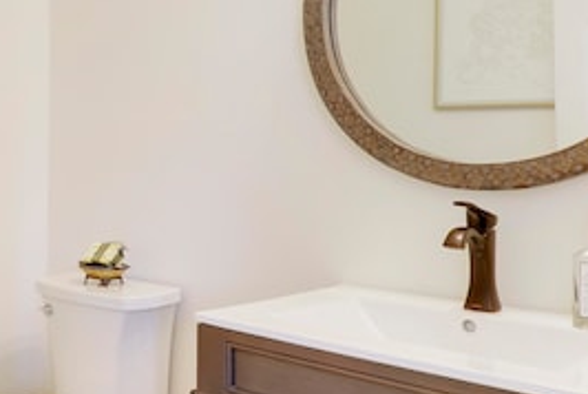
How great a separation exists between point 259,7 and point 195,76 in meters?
0.26

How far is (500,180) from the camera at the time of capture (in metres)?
1.41

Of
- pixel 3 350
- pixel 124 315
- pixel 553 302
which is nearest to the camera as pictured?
pixel 553 302

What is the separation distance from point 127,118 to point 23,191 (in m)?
0.51

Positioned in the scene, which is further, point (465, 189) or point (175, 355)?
point (175, 355)

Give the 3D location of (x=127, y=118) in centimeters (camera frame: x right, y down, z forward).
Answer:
(-51, -24, 204)

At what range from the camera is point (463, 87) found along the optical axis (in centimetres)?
149

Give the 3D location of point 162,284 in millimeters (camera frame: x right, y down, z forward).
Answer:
(-379, 251, 1948)

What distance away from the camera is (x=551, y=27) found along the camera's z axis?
1.40 m

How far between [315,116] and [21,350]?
135 cm

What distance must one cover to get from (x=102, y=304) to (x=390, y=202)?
2.55 feet

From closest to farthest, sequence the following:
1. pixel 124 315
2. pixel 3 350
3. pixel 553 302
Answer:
pixel 553 302 < pixel 124 315 < pixel 3 350

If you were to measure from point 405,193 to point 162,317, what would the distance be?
76cm

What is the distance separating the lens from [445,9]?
152 cm

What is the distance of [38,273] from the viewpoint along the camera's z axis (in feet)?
7.54

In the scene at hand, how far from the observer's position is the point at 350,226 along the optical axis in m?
1.60

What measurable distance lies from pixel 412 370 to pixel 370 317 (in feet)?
1.34

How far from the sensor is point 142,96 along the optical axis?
78.7 inches

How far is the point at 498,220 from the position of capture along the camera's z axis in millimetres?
1430

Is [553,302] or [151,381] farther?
[151,381]

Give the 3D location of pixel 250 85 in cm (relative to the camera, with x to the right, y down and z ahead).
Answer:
(-11, -28, 176)

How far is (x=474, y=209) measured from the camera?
1358 mm

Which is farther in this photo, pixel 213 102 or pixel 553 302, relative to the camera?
pixel 213 102
